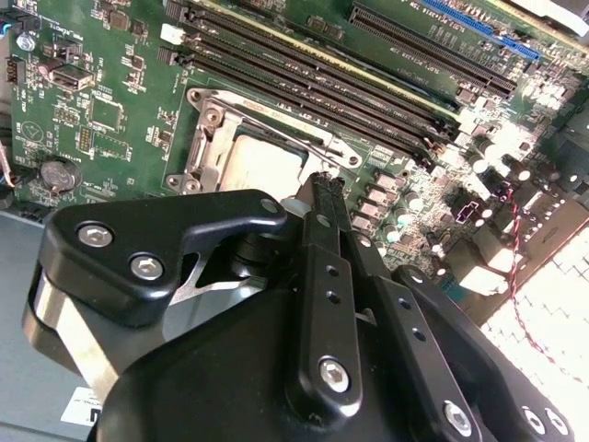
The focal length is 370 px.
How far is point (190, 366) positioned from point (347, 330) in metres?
0.032

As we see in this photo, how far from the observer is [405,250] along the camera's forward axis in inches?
9.71

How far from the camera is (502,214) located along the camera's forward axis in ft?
0.726

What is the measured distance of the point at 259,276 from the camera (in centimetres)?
11.1

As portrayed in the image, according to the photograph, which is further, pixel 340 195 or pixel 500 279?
pixel 500 279

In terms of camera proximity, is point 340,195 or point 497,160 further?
point 497,160

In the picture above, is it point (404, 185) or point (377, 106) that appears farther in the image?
point (404, 185)

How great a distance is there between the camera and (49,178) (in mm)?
220

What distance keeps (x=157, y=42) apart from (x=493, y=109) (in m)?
0.177

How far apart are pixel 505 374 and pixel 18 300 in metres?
0.229

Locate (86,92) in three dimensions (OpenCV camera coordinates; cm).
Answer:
(-11.3, -6.9, 19.6)

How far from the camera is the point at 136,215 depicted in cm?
8.3

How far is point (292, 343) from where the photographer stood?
71 mm

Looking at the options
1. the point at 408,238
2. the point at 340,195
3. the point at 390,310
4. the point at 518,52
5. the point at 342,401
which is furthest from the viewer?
the point at 408,238

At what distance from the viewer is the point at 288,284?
0.323 feet

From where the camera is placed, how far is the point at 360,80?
0.183 meters

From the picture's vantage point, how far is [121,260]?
7.0 cm

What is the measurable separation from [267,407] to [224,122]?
161mm

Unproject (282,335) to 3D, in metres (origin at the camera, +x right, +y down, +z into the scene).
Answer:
(-0.002, 0.025, 0.077)

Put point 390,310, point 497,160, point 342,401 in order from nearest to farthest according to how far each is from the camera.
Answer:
1. point 342,401
2. point 390,310
3. point 497,160

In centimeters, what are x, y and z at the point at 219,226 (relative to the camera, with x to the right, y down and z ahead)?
(-1.9, 0.2, 9.6)

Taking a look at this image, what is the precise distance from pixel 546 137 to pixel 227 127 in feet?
0.577

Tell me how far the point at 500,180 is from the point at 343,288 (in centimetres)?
16.2
